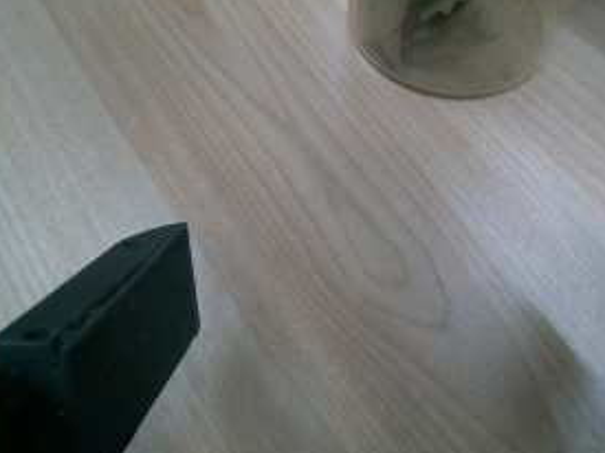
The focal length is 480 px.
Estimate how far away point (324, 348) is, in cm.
10.9
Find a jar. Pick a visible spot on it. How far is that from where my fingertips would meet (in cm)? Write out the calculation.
Where the fingertips would meet: at (408, 232), depth: about 11.2 cm
Jar: at (463, 12), depth: about 11.4 cm
Ahead = object depth - fingertip depth = 11.4 - 11.2 = 0.2 cm
Right of the fingertips: about 1.3 cm
Down from the fingertips: about -5.3 cm
Straight-line distance = sqrt(ahead^2 + right^2 + down^2) = sqrt(0.2^2 + 1.3^2 + (-5.3)^2) = 5.5 cm
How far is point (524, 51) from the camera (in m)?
0.132
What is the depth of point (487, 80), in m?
0.135
